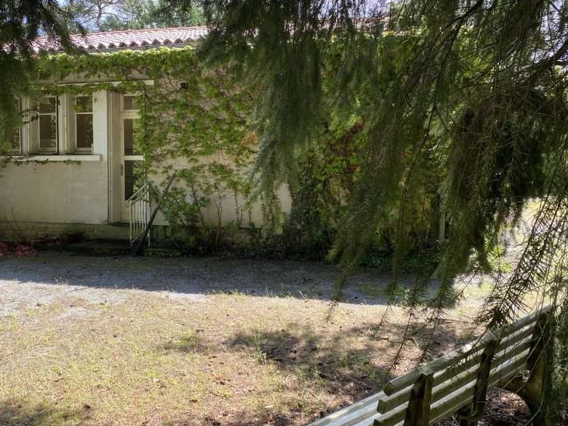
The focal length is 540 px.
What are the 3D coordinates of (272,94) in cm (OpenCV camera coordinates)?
(-8, -83, 375)

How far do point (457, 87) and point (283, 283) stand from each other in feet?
15.4

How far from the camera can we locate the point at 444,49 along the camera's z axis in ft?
9.62

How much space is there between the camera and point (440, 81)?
2927 millimetres

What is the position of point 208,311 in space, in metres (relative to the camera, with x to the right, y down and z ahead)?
(-0.84, 1.10, 5.97)

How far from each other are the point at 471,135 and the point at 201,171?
26.2 feet

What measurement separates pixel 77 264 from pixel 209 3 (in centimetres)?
624

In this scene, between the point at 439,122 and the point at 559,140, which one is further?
the point at 439,122

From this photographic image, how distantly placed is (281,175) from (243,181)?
19.8ft

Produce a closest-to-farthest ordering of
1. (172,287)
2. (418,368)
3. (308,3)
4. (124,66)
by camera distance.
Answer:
(418,368)
(308,3)
(172,287)
(124,66)

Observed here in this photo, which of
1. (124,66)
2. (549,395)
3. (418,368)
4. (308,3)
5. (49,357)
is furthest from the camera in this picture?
(124,66)

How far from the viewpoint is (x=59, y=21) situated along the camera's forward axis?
303 centimetres

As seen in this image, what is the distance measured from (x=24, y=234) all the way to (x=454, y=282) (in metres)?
10.7

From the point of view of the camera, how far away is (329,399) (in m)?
3.95

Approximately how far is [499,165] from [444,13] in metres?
1.04

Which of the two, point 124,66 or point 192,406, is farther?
point 124,66

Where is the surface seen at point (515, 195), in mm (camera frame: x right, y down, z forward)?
(930, -72, 2212)

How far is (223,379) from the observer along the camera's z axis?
4224mm

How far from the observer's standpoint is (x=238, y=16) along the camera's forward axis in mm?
3499

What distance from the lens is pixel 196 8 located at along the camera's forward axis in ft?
12.3

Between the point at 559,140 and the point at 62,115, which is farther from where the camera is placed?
the point at 62,115

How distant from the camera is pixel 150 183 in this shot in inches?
396

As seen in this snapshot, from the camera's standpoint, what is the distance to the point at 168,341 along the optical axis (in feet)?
16.4
